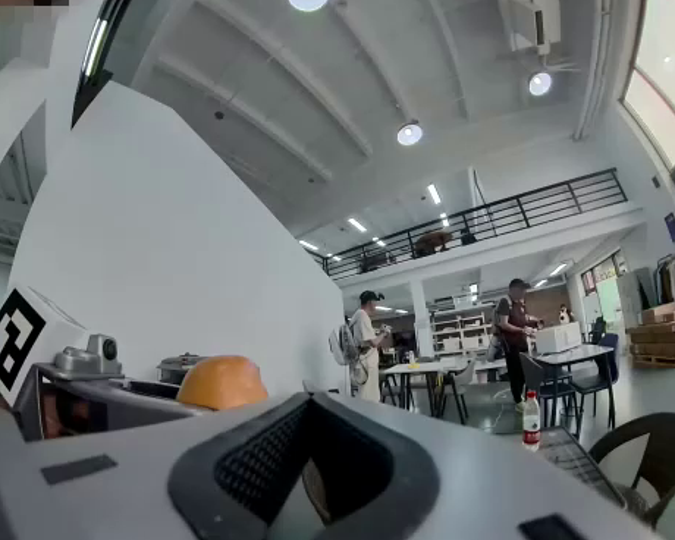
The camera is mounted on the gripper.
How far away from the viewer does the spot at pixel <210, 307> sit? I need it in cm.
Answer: 156 cm
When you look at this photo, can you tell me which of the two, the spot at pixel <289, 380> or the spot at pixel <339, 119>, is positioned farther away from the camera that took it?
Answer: The spot at pixel <339, 119>
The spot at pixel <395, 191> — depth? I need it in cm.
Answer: 539 cm
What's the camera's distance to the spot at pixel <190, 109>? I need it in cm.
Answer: 364 cm
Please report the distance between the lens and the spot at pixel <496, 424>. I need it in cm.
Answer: 183 cm
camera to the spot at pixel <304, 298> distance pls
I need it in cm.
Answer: 273 cm
